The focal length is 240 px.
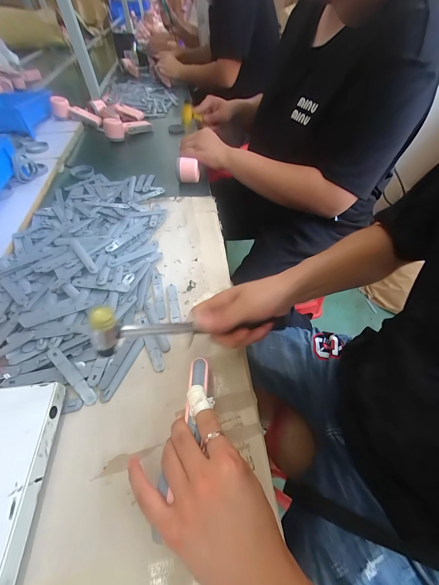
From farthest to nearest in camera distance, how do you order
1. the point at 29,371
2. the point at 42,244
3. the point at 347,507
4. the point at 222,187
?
the point at 222,187
the point at 42,244
the point at 347,507
the point at 29,371

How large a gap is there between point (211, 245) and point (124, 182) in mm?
328

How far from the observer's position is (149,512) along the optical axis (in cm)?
19.6

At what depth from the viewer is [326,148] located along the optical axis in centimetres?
49.3

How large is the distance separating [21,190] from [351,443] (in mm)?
885

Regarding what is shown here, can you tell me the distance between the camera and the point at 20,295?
0.375 meters

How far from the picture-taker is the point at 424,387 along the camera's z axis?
0.256 metres

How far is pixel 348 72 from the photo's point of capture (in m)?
0.474

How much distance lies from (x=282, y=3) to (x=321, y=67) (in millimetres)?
2213

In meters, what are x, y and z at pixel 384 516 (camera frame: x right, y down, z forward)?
(0.219, 0.298, 0.316)

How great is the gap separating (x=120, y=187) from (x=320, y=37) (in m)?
0.560

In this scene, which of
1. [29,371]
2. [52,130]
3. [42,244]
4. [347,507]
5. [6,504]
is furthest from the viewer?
[52,130]

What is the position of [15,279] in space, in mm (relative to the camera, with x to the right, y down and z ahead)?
(-342, -22, 400)

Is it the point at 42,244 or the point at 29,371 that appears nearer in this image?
the point at 29,371

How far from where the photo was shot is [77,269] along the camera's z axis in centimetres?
40.7

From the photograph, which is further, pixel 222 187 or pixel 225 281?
pixel 222 187

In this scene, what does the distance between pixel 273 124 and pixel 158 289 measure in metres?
0.539

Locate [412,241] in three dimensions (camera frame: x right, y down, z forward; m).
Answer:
(0.255, -0.067, 0.314)

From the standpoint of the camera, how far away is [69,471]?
0.266 metres

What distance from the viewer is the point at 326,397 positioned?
43.0 cm

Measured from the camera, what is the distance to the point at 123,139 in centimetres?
77.3

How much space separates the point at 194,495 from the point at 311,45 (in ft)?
2.756

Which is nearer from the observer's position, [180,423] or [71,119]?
[180,423]
